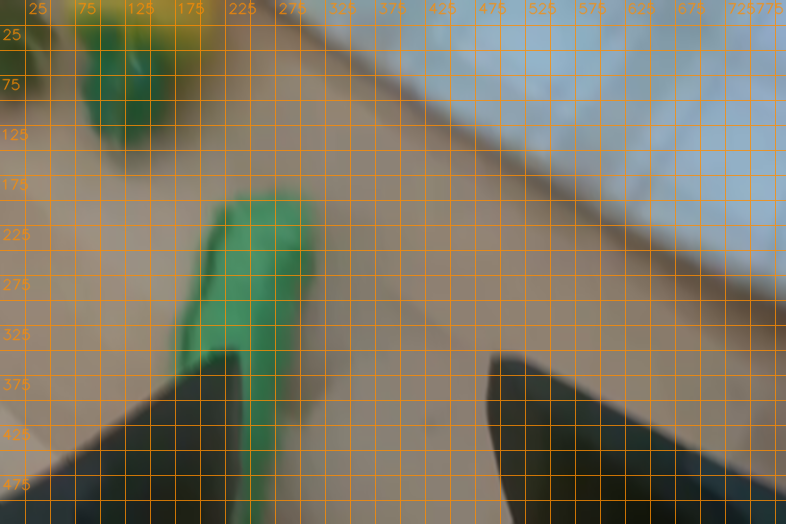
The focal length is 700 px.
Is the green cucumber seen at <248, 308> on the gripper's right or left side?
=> Left.
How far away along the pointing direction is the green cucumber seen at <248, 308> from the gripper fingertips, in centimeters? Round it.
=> Around 6 cm.
